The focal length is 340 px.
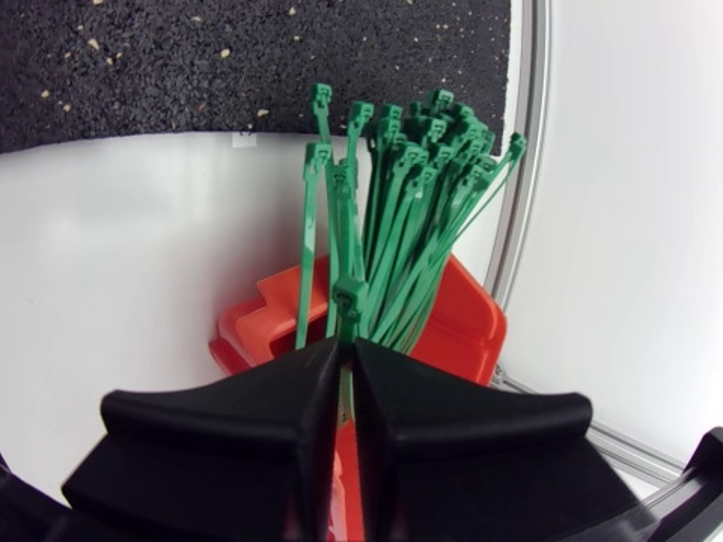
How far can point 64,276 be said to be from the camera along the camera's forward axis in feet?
0.39

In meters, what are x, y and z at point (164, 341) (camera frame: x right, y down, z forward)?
(-0.114, 0.042, 0.173)

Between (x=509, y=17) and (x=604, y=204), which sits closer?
(x=509, y=17)

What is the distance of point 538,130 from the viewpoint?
40.0 cm

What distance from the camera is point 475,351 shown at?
21.8cm

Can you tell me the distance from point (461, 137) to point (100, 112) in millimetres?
156

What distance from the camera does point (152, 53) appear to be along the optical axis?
0.344ft

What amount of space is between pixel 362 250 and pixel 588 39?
49.7 centimetres

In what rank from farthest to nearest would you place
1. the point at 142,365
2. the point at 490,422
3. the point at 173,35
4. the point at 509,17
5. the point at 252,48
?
the point at 509,17 → the point at 142,365 → the point at 252,48 → the point at 173,35 → the point at 490,422

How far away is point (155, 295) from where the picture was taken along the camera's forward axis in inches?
6.33

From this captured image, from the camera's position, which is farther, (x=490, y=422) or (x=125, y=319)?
(x=125, y=319)

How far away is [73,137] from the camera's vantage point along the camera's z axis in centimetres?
9.5

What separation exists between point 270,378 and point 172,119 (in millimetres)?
127

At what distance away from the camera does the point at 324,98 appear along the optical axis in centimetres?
13.5

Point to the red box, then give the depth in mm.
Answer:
[469,339], 219 mm

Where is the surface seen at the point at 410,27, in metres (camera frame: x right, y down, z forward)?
(0.038, -0.177, 0.203)

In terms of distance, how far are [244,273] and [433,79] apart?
206 millimetres

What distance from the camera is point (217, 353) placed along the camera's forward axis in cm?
18.9
